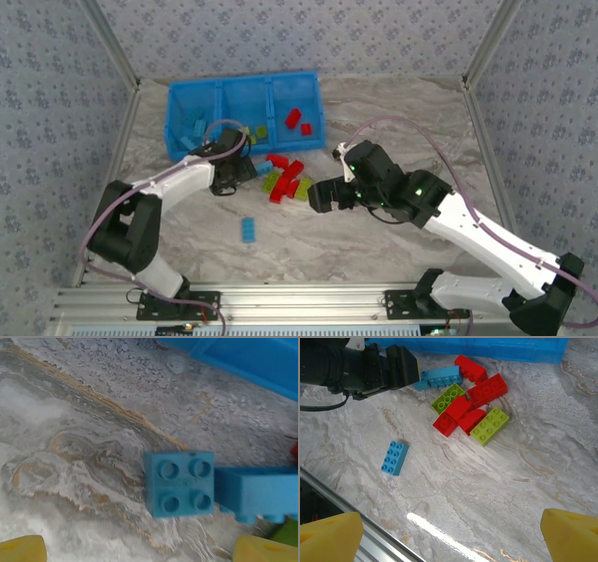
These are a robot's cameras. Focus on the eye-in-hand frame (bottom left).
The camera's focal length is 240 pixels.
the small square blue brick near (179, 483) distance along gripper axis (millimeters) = 32
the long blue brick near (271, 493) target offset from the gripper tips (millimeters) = 62 right; 8 up; 27 forward
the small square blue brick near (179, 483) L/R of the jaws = right
